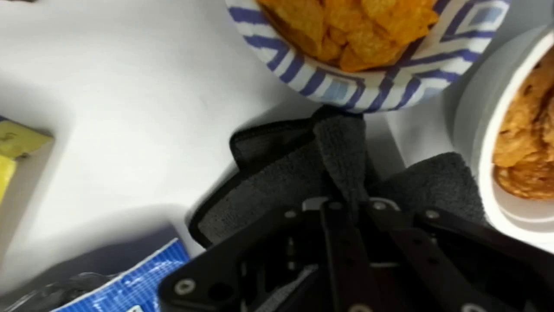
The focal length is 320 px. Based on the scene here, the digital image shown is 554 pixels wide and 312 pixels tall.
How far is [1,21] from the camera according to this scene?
0.151 metres

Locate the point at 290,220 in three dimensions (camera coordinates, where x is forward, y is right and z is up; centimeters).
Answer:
(11.6, 0.4, -2.3)

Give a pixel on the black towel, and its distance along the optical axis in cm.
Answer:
(259, 194), 18.4 cm

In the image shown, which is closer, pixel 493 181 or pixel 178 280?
pixel 178 280

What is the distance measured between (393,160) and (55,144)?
0.700 ft

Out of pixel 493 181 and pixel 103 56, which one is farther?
pixel 493 181

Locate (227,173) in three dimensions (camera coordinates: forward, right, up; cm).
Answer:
(20.5, -3.4, -1.0)

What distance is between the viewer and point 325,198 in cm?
14.6

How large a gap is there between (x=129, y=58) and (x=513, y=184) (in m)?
0.264

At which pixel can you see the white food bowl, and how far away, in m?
(480,126), 0.166 m

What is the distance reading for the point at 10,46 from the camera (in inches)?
6.10

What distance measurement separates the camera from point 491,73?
0.178 m

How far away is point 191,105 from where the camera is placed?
0.605 feet

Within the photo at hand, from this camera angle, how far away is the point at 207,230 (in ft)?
0.649

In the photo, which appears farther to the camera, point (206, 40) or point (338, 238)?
point (206, 40)

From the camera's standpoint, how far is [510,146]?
206 mm

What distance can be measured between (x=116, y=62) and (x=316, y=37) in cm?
10.5

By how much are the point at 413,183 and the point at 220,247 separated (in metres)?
0.110

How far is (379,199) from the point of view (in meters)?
0.132
